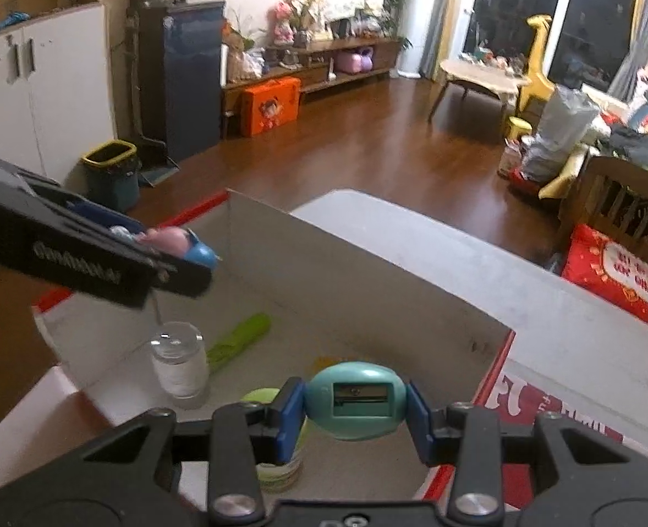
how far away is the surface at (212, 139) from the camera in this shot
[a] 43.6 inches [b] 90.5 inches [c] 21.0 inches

b

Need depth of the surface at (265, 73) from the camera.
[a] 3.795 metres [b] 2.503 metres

b

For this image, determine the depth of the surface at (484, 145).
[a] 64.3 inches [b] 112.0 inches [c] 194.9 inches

b

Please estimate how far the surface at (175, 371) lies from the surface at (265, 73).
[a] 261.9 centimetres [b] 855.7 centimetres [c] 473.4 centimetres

a

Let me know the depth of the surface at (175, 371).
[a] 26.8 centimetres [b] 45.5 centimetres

a

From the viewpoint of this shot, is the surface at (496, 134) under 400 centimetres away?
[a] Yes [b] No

a

